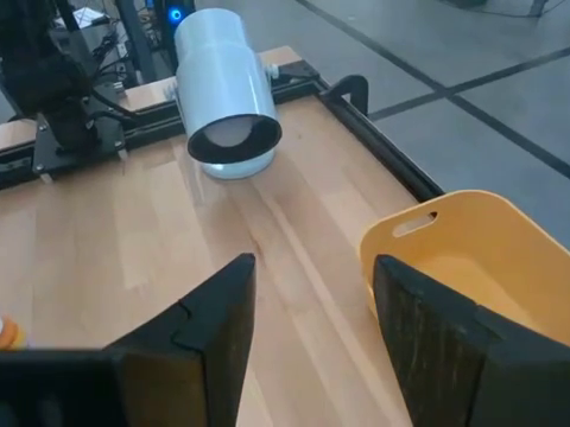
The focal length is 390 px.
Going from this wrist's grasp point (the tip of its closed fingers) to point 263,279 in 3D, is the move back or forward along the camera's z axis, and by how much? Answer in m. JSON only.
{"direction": "forward", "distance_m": 0.282}

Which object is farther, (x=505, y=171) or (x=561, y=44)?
(x=561, y=44)

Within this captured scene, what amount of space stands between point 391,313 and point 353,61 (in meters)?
2.613

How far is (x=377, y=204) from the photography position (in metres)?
0.447

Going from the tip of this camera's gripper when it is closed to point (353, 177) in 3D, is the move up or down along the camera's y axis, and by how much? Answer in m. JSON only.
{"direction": "up", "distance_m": 0.063}

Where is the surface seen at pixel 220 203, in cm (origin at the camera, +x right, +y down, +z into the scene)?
(-7.9, -1.2, 47.2)

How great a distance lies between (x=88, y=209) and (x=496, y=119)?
201.0cm

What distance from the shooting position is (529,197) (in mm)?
1564

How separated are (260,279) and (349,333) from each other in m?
0.103

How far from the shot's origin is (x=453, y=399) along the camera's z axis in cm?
7.1

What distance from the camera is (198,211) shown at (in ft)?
1.527

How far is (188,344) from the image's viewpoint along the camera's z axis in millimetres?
61

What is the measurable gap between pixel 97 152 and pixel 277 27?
108.89 inches

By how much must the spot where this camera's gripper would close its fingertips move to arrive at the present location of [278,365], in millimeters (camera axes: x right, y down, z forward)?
(-16, 112, 220)

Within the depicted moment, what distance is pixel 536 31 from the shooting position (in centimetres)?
256.6

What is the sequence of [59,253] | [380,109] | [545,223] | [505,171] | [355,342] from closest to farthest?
[355,342]
[59,253]
[545,223]
[505,171]
[380,109]

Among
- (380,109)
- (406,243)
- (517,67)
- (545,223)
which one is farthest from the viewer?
(517,67)

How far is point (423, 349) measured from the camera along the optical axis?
8.2 centimetres

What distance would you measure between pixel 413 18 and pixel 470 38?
0.500m

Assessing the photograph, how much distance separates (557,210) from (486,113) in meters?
0.689

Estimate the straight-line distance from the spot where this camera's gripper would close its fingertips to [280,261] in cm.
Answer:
29.7

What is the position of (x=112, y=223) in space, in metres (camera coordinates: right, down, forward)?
(-0.210, 0.012, 0.467)

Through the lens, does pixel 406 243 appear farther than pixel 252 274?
Yes

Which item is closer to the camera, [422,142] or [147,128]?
[147,128]

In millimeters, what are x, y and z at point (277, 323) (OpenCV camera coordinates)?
(-7, 101, 356)

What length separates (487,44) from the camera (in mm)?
2491

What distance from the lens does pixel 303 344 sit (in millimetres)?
341
